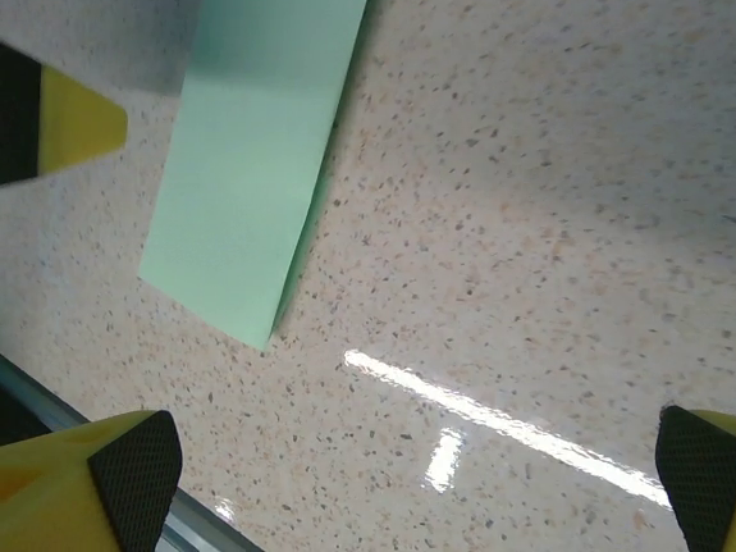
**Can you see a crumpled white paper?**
nope

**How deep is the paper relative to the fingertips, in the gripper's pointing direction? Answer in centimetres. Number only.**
19.1

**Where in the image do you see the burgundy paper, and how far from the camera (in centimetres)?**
burgundy paper not visible

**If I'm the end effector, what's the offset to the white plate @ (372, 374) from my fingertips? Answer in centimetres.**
white plate not found

